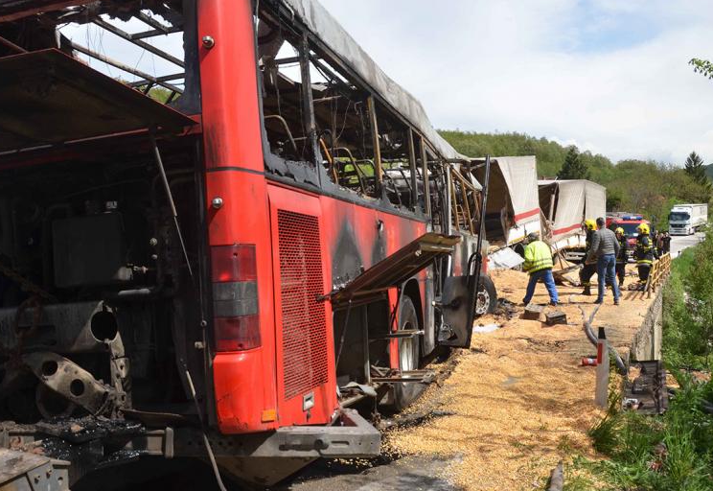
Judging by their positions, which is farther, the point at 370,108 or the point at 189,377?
the point at 370,108

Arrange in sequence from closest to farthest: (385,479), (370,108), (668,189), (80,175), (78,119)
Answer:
(78,119) → (80,175) → (385,479) → (370,108) → (668,189)

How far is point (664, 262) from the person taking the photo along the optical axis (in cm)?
1748

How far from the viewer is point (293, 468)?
381 centimetres

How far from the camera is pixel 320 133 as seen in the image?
5203 millimetres

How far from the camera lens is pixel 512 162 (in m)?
16.5

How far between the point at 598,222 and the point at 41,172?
1118 cm

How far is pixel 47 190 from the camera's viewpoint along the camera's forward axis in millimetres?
4069

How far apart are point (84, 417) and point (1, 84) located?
1.84 metres

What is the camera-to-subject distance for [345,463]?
5203 millimetres

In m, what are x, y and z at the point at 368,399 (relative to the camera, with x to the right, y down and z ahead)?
(0.11, 1.38, 5.84)

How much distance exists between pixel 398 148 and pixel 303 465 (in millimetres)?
4156

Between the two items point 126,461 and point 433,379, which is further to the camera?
point 433,379

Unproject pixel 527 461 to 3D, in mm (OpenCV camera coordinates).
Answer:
(1285, 1623, 4897)

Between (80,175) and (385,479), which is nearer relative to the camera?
(80,175)

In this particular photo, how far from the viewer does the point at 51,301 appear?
383 cm

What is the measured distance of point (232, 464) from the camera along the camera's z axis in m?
3.74

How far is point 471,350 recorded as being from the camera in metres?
9.56

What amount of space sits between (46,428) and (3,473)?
29.5 inches

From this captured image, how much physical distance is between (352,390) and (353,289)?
99cm

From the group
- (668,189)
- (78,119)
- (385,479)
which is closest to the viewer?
(78,119)

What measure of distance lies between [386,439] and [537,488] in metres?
1.57

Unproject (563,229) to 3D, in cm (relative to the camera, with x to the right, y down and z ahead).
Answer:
(690, -53, 2181)
